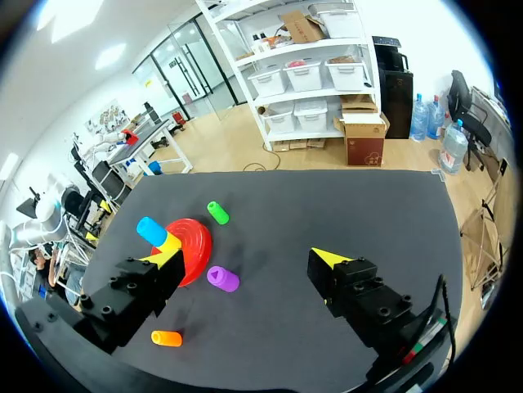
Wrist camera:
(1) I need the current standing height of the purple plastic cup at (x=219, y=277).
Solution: Its top is 0.054 m up.
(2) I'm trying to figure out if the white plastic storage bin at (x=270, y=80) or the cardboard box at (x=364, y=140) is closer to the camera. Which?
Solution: Looks like the cardboard box.
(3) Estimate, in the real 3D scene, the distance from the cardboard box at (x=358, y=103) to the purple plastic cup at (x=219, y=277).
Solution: approx 1.592 m
